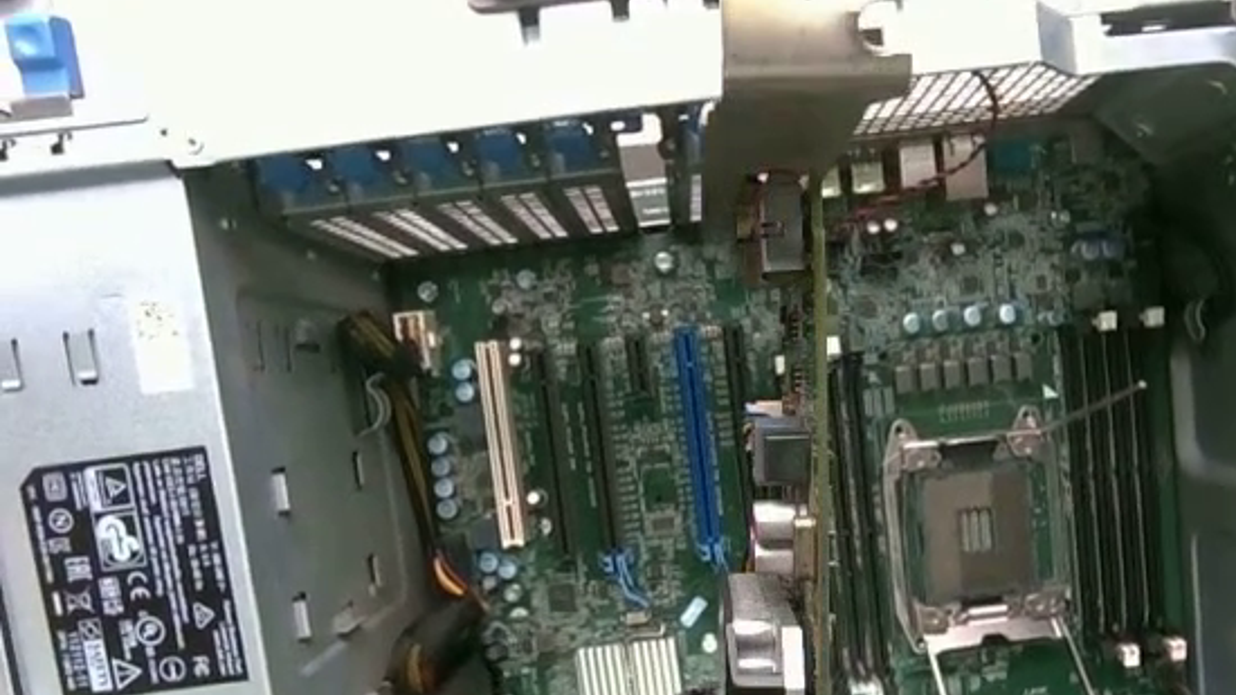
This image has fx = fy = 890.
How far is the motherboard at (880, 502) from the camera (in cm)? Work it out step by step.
Real size ≈ 30.9 cm
Opposite edges: (468, 554), (1171, 467)
Apparent size = √((1171 − 468)² + (554 − 467)²) = 708 px
Distance = focal length × real size ÷ apparent size = 890 × 30.9 ÷ 708 = 38.8 cm
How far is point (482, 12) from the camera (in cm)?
38.3
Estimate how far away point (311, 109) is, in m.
0.223
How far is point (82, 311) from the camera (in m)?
0.229
